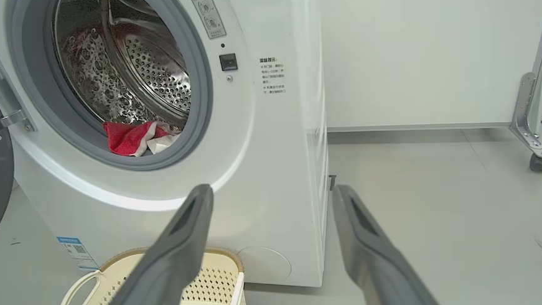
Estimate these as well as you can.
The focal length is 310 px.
Input: Which of these two is further from the camera: the spot at pixel (x=223, y=73), the spot at pixel (x=395, y=126)? Tell me briefly.
Output: The spot at pixel (x=395, y=126) is farther.
Input: Depth to the spot at pixel (x=310, y=86), please. Measure in metres. Tell me briefly.
Output: Its depth is about 0.434 metres.
Input: Where along the depth axis is the spot at pixel (x=58, y=279), counting from the camera? Measure in metres. Tell me briefly.
Output: Approximately 0.670 metres.
Input: Where along the depth axis is the spot at pixel (x=363, y=97), counting from the camera? Measure in metres. Tell me briefly.
Output: Roughly 0.970 metres.
Input: For the spot at pixel (x=58, y=109) and the spot at pixel (x=237, y=72), how much farther from the camera is the first? Measure in metres. Tell me briefly.
Output: 0.111 metres behind.
Input: Next, the distance between the spot at pixel (x=310, y=86) and the spot at pixel (x=58, y=279). Measure in metres. Tell me briefly.
Output: 0.729 metres
